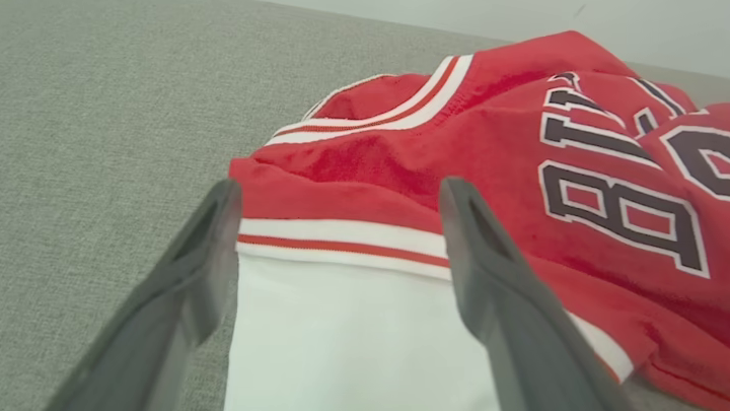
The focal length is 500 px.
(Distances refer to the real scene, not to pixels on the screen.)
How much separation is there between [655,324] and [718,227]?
0.044 m

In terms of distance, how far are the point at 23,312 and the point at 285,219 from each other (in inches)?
4.05

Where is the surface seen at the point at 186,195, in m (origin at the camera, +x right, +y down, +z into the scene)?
(-0.082, -0.005, 0.223)

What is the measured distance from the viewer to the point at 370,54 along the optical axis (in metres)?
0.363

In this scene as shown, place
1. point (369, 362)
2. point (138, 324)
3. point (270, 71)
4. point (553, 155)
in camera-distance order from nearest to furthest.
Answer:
1. point (138, 324)
2. point (369, 362)
3. point (553, 155)
4. point (270, 71)

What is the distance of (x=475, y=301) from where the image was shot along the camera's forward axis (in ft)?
0.286

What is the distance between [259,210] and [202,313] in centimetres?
11.3

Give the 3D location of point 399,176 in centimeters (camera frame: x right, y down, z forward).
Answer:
(1.6, -1.3, 21.4)

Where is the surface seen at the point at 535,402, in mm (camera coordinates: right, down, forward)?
(23, 26, 68)

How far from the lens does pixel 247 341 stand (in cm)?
18.1

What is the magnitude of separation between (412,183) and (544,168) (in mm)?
55

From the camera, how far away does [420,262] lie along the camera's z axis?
189 millimetres

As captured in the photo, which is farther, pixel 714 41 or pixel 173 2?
pixel 714 41

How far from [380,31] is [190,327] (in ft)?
1.216

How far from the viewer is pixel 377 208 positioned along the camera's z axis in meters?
0.198

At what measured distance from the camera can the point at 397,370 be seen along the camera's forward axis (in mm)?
182

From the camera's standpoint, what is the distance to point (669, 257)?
0.644 feet

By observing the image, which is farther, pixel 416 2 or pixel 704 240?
pixel 416 2

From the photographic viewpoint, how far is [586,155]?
0.680ft

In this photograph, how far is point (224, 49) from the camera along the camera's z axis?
0.335m

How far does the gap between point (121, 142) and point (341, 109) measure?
114 mm

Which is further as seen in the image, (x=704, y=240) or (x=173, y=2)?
(x=173, y=2)

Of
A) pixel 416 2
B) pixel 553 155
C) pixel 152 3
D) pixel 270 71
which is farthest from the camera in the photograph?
pixel 416 2
